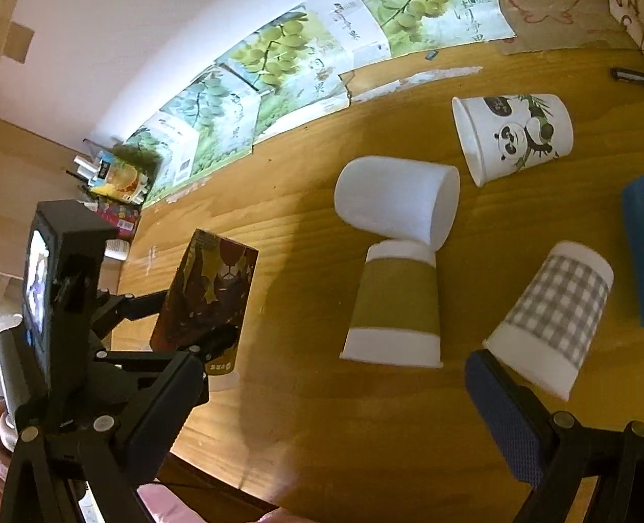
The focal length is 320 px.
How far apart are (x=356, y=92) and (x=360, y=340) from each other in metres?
0.282

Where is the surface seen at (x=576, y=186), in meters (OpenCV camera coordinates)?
(0.202, -0.061, 0.186)

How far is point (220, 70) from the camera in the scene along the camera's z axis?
1.209 ft

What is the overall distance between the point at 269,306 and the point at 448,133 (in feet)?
0.815

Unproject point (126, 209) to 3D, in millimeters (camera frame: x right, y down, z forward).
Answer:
(-409, -108, 565)

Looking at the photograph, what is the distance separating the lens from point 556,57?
203mm

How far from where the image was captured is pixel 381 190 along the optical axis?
224 millimetres

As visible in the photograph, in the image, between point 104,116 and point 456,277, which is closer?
point 456,277

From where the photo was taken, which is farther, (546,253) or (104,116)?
(104,116)

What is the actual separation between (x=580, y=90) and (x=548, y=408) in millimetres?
281

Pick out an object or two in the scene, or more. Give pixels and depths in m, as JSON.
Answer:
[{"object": "green cup", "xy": [397, 306], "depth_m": 0.194}, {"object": "table", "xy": [330, 438], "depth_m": 0.258}, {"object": "white cup", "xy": [397, 198], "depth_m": 0.215}, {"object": "panda cup", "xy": [509, 137], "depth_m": 0.175}, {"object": "checked cup", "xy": [550, 311], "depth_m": 0.140}]

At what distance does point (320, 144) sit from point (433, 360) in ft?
0.855

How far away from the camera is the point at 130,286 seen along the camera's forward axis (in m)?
0.546

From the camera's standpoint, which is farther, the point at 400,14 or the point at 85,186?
the point at 85,186

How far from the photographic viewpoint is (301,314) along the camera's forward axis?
0.304 meters

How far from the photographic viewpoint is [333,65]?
36.2cm

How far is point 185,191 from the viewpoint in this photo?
1.599 ft

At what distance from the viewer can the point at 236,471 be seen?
1.013 feet
